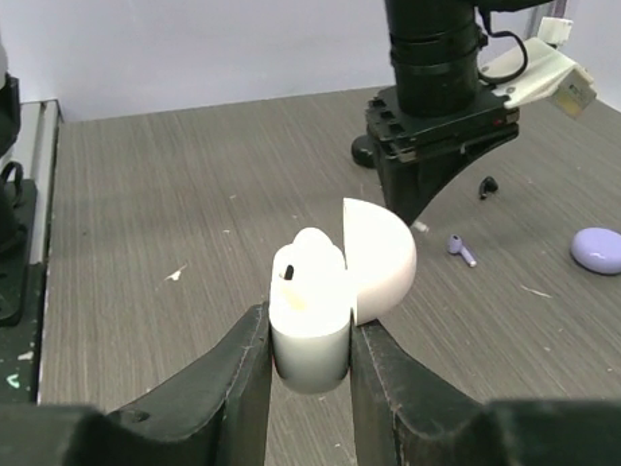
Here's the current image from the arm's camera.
Give me the range from the camera to the spot at (228,301).
A: 92 centimetres
B: 41 centimetres
C: 27 centimetres
D: 61 centimetres
B
Give me the range from the camera to the spot at (125,465). A rough figure will do.
4 centimetres.
Give me the range from the camera to the spot at (148,275).
A: 43 centimetres
B: 158 centimetres
C: 82 centimetres
D: 22 centimetres
A
Give me the range from the camera to the spot at (47,388).
A: 24 centimetres
B: 34 centimetres
B
